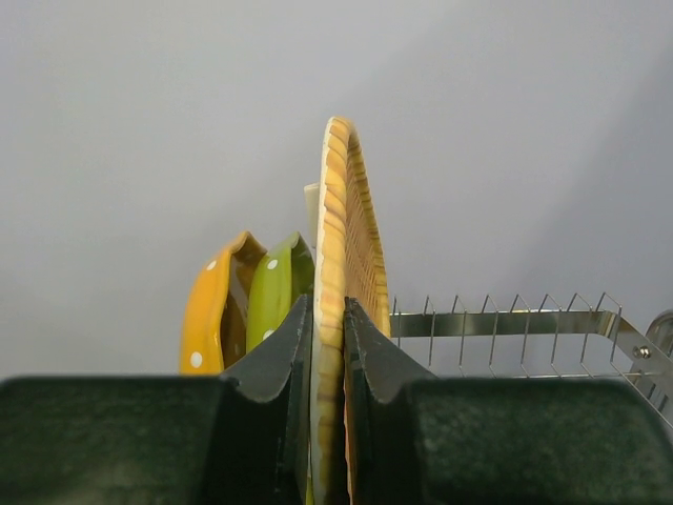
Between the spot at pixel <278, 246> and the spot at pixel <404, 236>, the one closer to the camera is the spot at pixel <278, 246>.
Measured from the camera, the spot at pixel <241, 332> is 20.5 centimeters away.
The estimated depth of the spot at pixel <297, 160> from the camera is 41.6 centimeters.
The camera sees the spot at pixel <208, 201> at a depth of 42.0 centimeters.
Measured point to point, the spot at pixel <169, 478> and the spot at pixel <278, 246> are 21.2 centimeters apart.
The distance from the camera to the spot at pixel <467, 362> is 56.8 centimeters.
